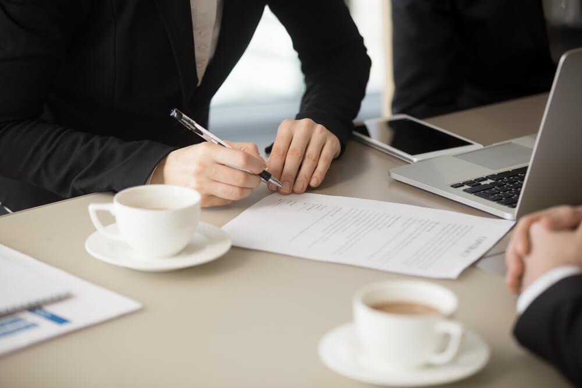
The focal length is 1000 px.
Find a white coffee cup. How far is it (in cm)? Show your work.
Position in the image: (152, 218)
Opposite edges: (91, 219), (198, 218)
Span in the image = √((198 − 91)² + (219 − 218)²) = 107 px
True span ≈ 10.1 cm
Distance from the camera = focal length × true span / span in the image = 1000 × 10.1 / 107 = 94.4 cm
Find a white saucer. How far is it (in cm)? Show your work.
Position in the image: (187, 257)
Opposite edges: (89, 253), (229, 248)
Span in the image = √((229 − 89)² + (253 − 248)²) = 140 px
True span ≈ 13.5 cm
Distance from the camera = focal length × true span / span in the image = 1000 × 13.5 / 140 = 96.4 cm
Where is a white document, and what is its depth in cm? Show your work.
Position in the image: (367, 232)
Opposite edges: (227, 223), (493, 244)
Span in the image = √((493 − 227)² + (244 − 223)²) = 267 px
True span ≈ 27.5 cm
Distance from the camera = focal length × true span / span in the image = 1000 × 27.5 / 267 = 103.0 cm
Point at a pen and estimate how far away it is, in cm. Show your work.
Position in the image: (215, 141)
Opposite edges: (171, 111), (281, 186)
Span in the image = √((281 − 171)² + (186 − 111)²) = 133 px
True span ≈ 15.5 cm
Distance from the camera = focal length × true span / span in the image = 1000 × 15.5 / 133 = 116.5 cm
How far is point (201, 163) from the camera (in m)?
1.088
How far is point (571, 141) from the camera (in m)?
1.030
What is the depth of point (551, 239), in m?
0.867
